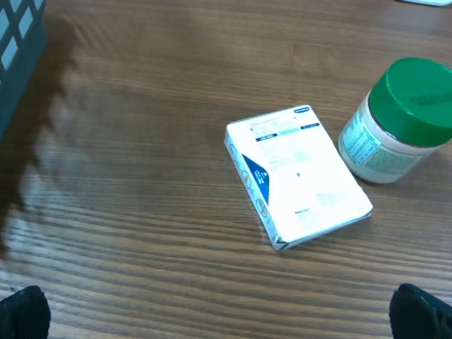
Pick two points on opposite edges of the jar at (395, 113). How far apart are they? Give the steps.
Real size: about 6.2 cm
Opposite edges: (372, 90), (433, 151)
Size in pixels = sqrt((433 - 372)^2 + (151 - 90)^2) = 86 px
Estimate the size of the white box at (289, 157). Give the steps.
Real size: about 10.9 cm
Opposite edges: (269, 113), (326, 233)
Size in pixels = sqrt((326 - 269)^2 + (233 - 113)^2) = 133 px
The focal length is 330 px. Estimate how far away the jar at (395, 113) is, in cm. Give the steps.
Distance = focal length * real size / size in pixels = 330 * 6.2 / 86 = 23.8 cm
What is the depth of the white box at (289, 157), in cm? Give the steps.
Distance = focal length * real size / size in pixels = 330 * 10.9 / 133 = 27.0 cm
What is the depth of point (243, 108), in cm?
31.6
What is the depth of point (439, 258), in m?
0.262
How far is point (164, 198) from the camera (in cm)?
26.3
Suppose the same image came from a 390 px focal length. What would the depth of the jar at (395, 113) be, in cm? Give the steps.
Distance = focal length * real size / size in pixels = 390 * 6.2 / 86 = 28.1 cm
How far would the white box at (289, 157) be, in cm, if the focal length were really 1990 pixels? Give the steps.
Distance = focal length * real size / size in pixels = 1990 * 10.9 / 133 = 163.1 cm
